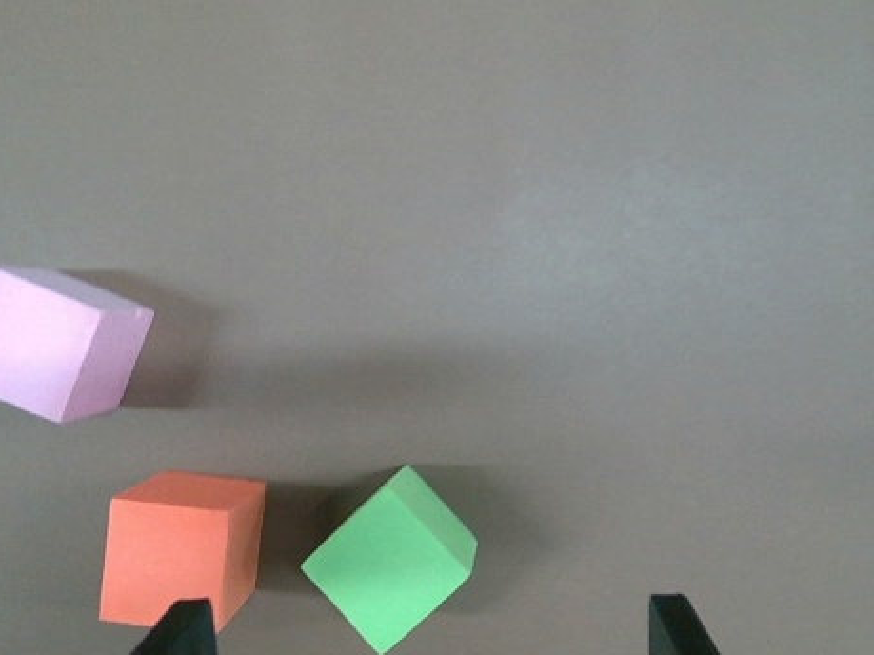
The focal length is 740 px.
**Which object has less sideways clearance from the picture's left border, the orange block at pixel <183, 534> or the purple block at pixel <48, 343>?**
the purple block

**A person stands across from the camera looking straight at it. To that person, is the orange block at pixel <183, 534> on the right or left side of the green block at pixel <398, 555>?**
right

**Suppose someone nudged the purple block at pixel <48, 343> closer to the gripper. In the camera's view, would it shift right or left?**
right

